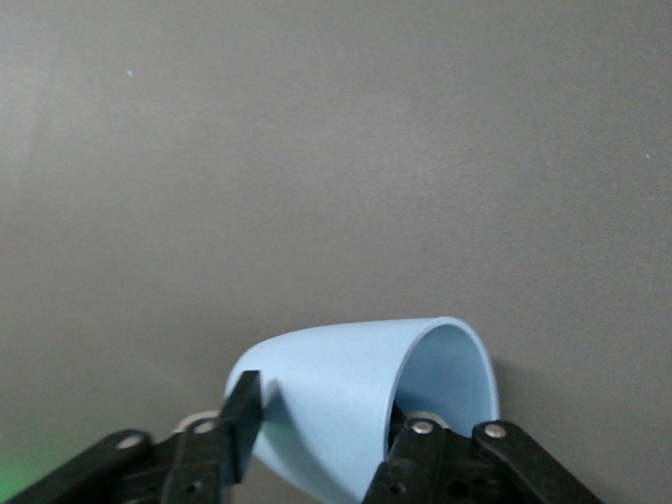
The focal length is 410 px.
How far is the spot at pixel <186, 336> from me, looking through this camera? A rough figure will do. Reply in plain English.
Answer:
0.28 metres.
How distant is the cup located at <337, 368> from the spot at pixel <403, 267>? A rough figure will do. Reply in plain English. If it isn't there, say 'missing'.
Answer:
I'd say 0.08 metres.
